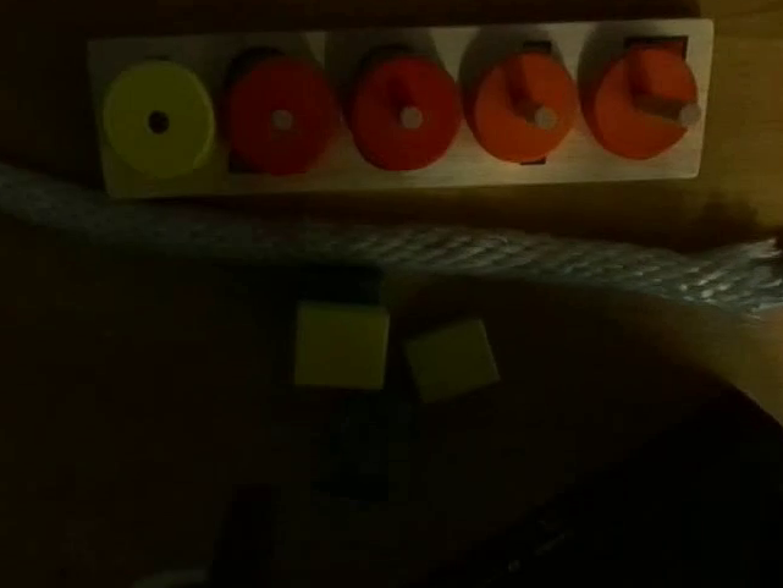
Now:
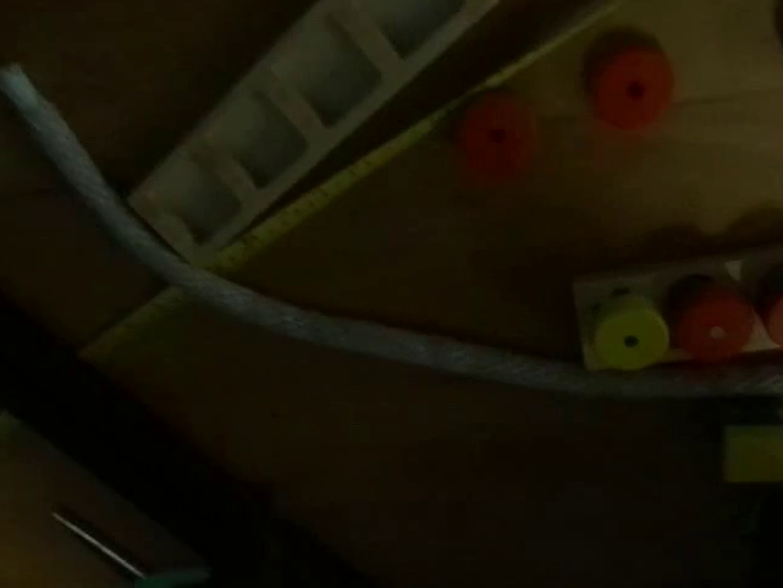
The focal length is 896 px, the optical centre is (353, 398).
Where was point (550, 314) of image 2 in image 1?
[58, 102]
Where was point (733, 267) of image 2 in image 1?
[315, 40]
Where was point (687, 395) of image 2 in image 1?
[252, 256]
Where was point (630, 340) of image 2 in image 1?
[158, 120]
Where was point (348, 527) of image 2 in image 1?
out of view
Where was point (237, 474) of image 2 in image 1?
out of view
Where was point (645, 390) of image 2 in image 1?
[193, 240]
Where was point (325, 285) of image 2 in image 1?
out of view
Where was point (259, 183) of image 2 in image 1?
out of view
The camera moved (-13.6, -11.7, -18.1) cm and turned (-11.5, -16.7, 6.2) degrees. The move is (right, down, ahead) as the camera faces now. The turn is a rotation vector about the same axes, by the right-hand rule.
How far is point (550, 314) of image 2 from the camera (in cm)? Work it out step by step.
In image 1: (58, 102)
Lens distortion: small
Corrected for the turn = (58, 102) rotated by (11.5, 16.7, -6.2) degrees = (276, -69)
Shift in y = -69 - 314 = -383 px
Pixels from centre = -69 - 398 = -467 px
Depth = (focal length · move down - pixels from centre · move ahead) / shift = (896 · (-11.7) - (-467) · (-18.1)) / (-383) = (-10483.2 - 8452.7) / (-383) = -18935.9 / (-383) = 49.4 cm
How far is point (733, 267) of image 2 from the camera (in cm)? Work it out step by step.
In image 1: (315, 40)
Lens distortion: small
Corrected for the turn = (315, 40) rotated by (11.5, 16.7, -6.2) degrees = (537, -212)
Shift in y = -212 - 267 = -479 px
Pixels from centre = -212 - 398 = -610 px
Depth = (focal length · move down - pixels from centre · move ahead) / shift = (896 · (-11.7) - (-610) · (-18.1)) / (-479) = (-10483.2 - 11041) / (-479) = -21524.2 / (-479) = 44.9 cm
